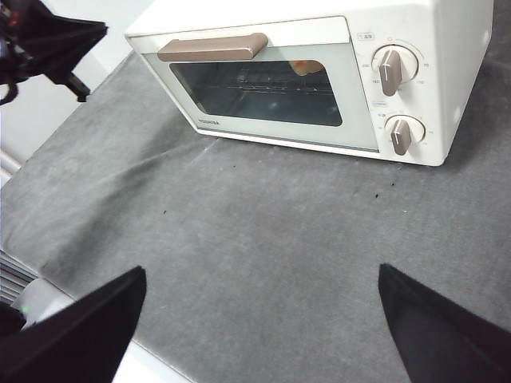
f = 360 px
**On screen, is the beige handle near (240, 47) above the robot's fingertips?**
yes

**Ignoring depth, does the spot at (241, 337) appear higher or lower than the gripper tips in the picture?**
lower

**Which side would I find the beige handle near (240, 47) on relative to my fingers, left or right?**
left

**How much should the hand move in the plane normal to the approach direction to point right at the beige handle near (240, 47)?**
left by 2.0 cm and up by 7.5 cm

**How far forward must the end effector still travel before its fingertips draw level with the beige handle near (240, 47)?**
25.2 cm

